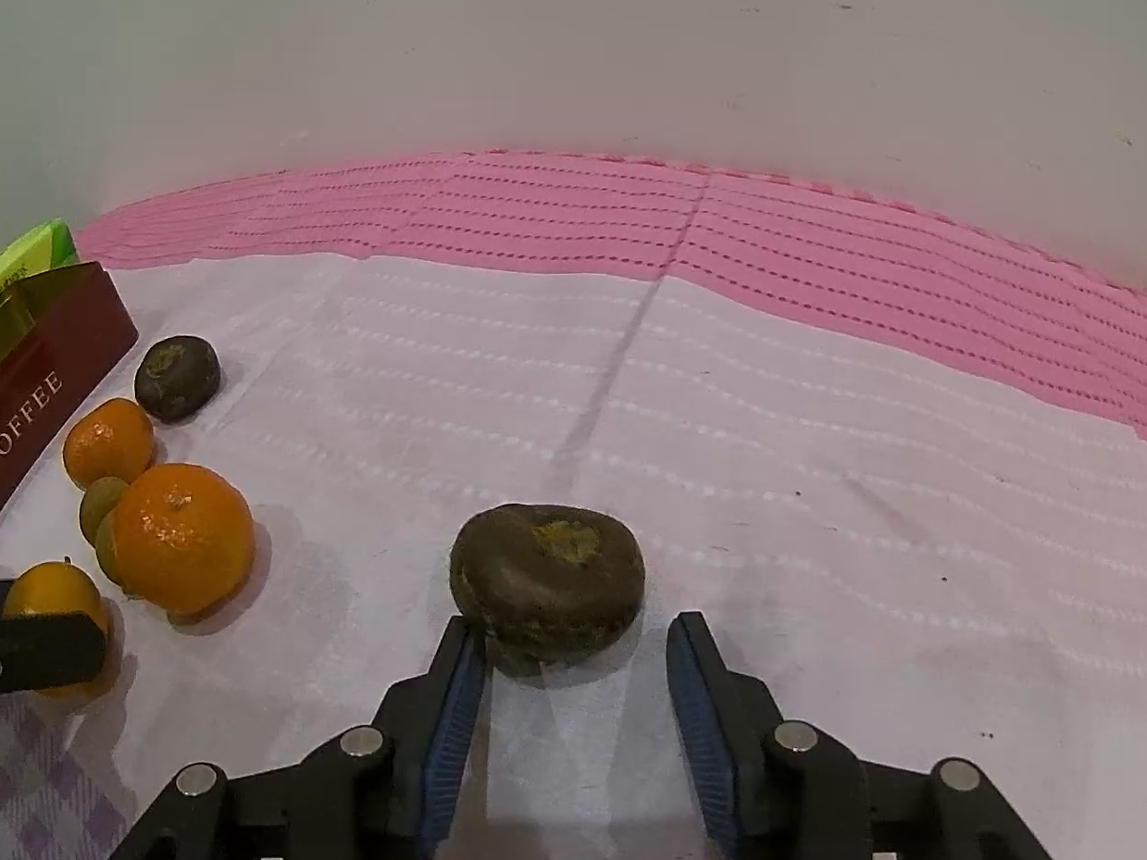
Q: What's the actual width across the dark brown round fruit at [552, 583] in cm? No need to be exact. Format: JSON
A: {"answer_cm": 4}
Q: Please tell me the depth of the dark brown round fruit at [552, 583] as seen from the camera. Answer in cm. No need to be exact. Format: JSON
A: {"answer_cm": 11}
